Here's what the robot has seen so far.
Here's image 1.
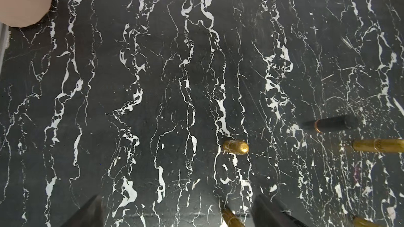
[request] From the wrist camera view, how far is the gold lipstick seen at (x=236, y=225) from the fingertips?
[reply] 17.9 centimeters
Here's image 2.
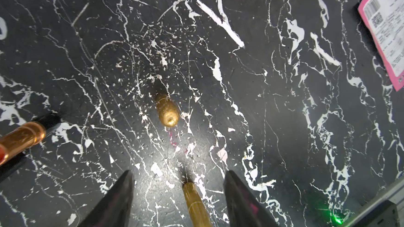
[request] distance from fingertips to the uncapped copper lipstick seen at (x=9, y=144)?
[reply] 12.5 centimeters
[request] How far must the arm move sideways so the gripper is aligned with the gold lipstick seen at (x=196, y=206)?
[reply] right by 1.8 centimeters
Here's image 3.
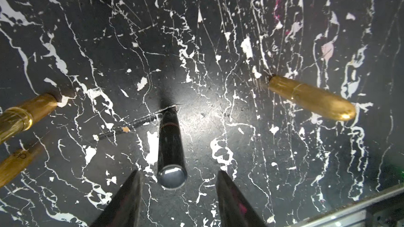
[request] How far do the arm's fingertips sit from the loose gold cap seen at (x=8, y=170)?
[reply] 17.4 centimeters
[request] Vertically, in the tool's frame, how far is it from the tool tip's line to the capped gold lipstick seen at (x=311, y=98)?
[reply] up by 2.8 centimeters
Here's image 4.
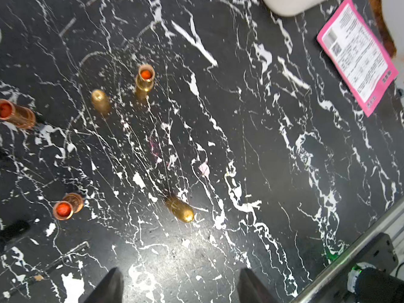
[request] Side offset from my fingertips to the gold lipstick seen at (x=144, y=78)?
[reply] left by 4.0 centimeters
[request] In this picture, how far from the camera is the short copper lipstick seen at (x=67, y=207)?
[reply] 18.5 centimeters
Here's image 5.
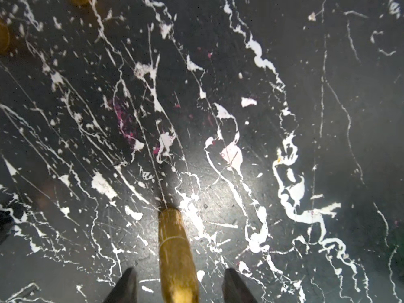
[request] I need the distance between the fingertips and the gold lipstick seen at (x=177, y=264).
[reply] 0.7 centimeters
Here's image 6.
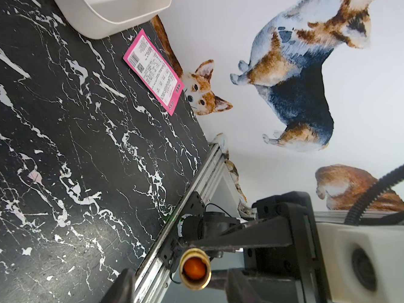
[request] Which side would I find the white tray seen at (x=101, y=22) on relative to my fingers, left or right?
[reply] left
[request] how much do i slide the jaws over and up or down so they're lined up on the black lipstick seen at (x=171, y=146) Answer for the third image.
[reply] left by 0.7 centimeters and up by 0.4 centimeters
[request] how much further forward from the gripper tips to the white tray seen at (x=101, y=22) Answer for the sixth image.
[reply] 32.3 centimeters
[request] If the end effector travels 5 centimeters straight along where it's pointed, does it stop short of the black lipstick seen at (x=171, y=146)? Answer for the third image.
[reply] nope
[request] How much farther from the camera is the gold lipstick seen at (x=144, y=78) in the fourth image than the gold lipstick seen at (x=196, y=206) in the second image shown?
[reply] 3.4 centimeters
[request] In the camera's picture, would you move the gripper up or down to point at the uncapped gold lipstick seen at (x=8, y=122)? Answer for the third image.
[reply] up
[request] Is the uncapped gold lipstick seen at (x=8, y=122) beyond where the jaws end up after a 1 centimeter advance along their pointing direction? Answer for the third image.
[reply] yep
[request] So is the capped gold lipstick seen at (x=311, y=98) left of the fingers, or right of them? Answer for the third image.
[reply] right
